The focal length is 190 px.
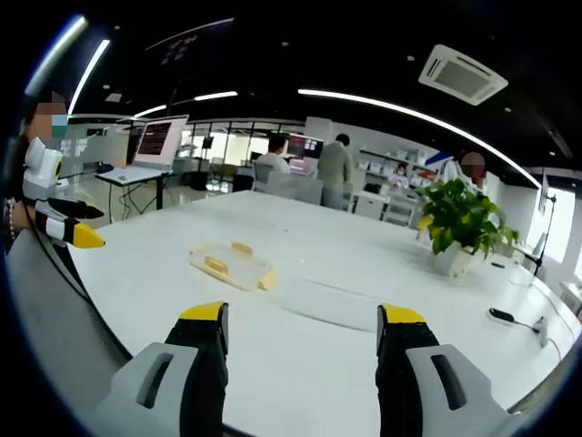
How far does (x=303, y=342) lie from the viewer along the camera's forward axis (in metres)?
0.24

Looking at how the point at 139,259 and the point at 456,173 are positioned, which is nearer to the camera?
the point at 139,259

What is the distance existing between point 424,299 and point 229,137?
6.13 m

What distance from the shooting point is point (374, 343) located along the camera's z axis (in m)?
0.24

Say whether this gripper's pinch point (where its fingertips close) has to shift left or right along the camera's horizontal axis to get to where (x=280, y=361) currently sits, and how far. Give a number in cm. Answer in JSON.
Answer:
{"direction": "left", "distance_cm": 3.4}

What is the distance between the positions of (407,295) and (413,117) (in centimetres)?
614.1

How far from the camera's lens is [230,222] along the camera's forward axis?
2.142 feet

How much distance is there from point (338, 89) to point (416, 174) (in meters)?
3.71

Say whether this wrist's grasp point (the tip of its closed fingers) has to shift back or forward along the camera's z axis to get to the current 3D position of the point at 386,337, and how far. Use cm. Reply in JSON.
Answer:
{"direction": "back", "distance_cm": 5.5}

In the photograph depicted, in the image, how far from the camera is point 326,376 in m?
0.18

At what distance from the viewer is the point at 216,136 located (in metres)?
5.22

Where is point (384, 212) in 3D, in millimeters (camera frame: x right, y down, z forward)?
(1474, -164, 3068)

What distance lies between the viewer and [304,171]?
11.620ft

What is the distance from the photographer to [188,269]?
1.117 ft

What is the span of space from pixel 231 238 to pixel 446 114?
5.08 metres

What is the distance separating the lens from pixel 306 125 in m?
5.42

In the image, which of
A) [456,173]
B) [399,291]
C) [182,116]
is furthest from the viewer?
[456,173]

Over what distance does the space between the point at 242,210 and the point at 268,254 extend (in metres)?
0.41

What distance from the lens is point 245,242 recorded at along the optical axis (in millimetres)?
523

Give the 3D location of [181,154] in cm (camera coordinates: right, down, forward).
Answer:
(-352.2, -204.8, 478.2)

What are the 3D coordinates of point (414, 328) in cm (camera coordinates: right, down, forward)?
(5.8, 5.3, 7.3)

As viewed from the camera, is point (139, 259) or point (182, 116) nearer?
point (139, 259)

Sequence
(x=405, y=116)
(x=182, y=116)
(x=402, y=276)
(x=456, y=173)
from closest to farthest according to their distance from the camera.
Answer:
(x=402, y=276) → (x=182, y=116) → (x=456, y=173) → (x=405, y=116)

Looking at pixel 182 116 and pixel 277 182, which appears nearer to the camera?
pixel 182 116

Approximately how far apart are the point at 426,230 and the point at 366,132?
18.379 feet

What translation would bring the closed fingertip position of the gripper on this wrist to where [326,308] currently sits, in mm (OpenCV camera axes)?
(41, 100, 193)

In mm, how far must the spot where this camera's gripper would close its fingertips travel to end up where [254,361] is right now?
149
